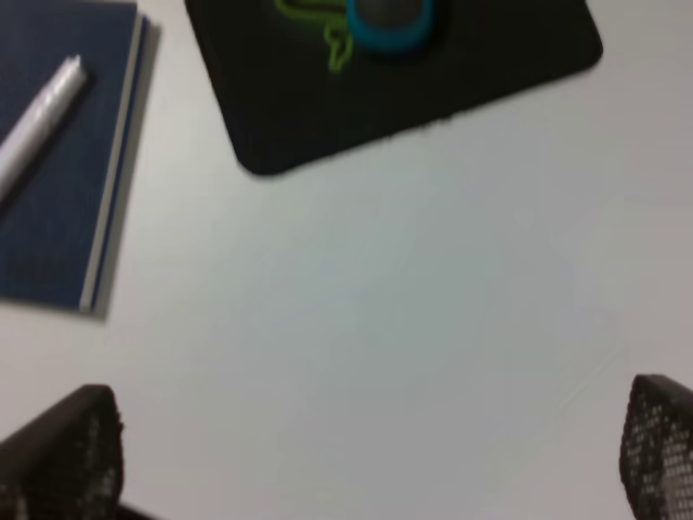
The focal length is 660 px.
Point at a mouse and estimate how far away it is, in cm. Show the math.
Position in the image: (383, 26)
Edge pixels: (349, 27), (432, 27)
Size in the image = 432 - 349 = 83 px
Physical size ≈ 5.3 cm
Depth = focal length * physical size / size in the image = 660 * 5.3 / 83 = 42.1 cm
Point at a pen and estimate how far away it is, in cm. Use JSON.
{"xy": [39, 119], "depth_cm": 43.0}
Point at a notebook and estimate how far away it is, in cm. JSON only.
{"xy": [56, 216], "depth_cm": 43.6}
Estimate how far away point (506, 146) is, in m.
0.426
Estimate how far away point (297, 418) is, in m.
0.414
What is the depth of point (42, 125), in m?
0.432
